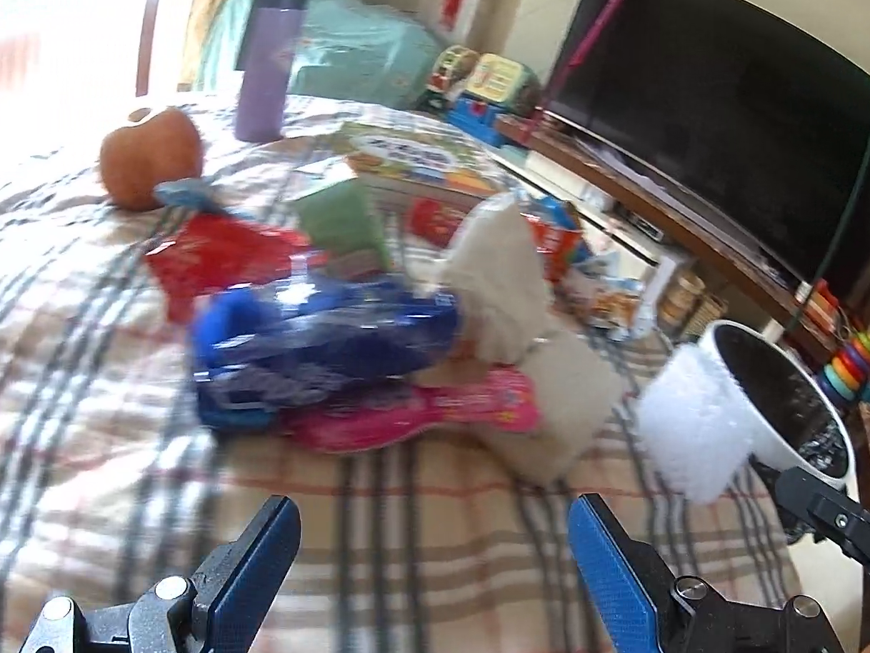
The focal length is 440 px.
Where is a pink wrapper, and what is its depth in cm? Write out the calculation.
Pixel: (409, 406)
Edges: (287, 426), (536, 396)
Span in pixels = √((536 - 287)² + (426 - 396)²) = 251 px
Actual span ≈ 10.3 cm
Distance from the camera = focal length · actual span / span in pixels = 440 · 10.3 / 251 = 18.1 cm
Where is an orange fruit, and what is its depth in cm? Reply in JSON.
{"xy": [147, 154], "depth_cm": 24.0}
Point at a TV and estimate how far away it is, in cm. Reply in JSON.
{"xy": [736, 109], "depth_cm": 86.9}
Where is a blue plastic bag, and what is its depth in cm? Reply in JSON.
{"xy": [323, 343], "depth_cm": 14.5}
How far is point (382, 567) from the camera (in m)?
0.151
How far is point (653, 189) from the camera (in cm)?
107.6
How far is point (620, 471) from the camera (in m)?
0.214
